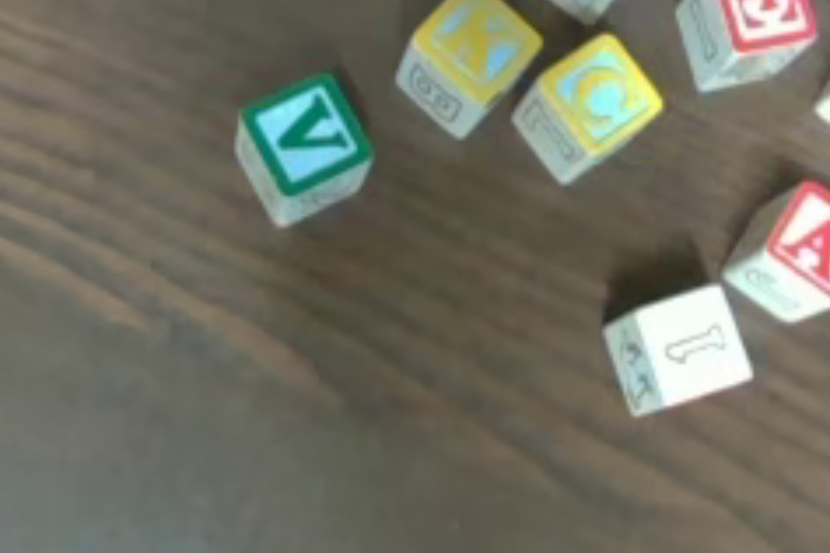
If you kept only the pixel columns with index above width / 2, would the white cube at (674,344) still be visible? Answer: yes
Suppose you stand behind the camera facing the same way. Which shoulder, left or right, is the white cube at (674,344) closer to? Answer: right
